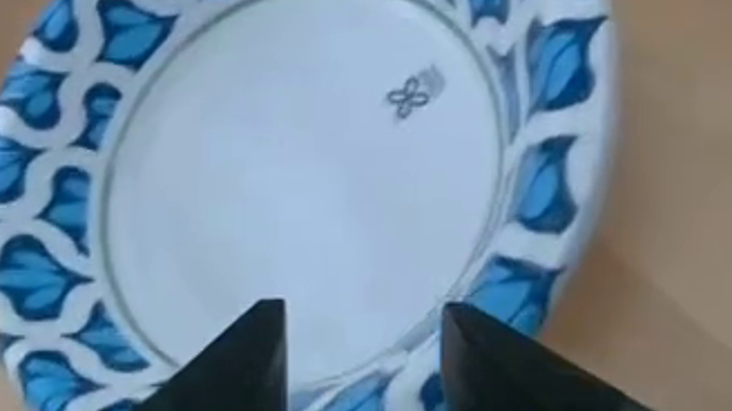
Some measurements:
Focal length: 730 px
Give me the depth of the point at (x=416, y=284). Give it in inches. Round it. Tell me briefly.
The point at (x=416, y=284) sits 7 inches from the camera.
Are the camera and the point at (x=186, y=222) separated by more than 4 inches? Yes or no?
yes
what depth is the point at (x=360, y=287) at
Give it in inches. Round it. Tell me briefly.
The point at (x=360, y=287) is at a depth of 8 inches.
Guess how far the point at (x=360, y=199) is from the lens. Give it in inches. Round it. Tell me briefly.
The distance between the lens and the point at (x=360, y=199) is 8 inches.
